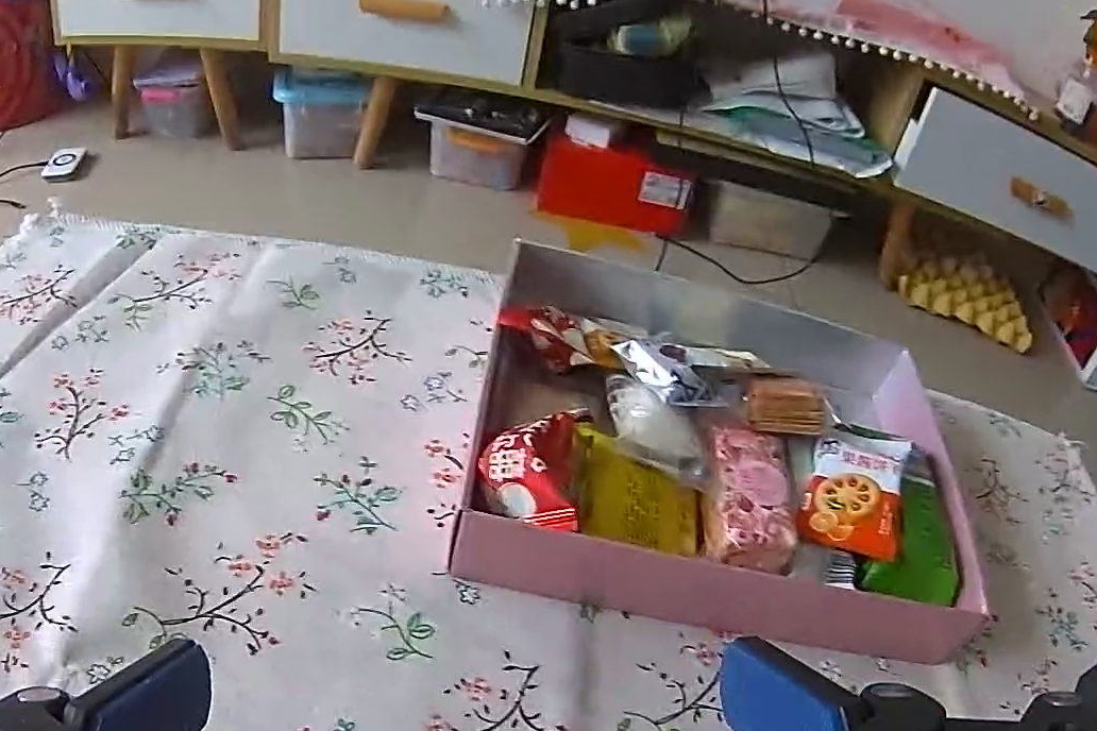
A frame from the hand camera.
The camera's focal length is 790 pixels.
Taking the yellow pack @ 636,498 as reference, the green pack @ 923,551 appears on the right side in the photo.
Which way the pink box @ 694,594 moves to reach the green pack @ 923,551, left or right in the image: right.
For the orange cracker pack @ 854,498 to be centred across the width of the image, it must move to the left.
For the pink box @ 694,594 to get to the red pack @ 526,474, it must be dragged across the image to the left.
To reach the horizontal middle of the picture, the pink bar must slide left.
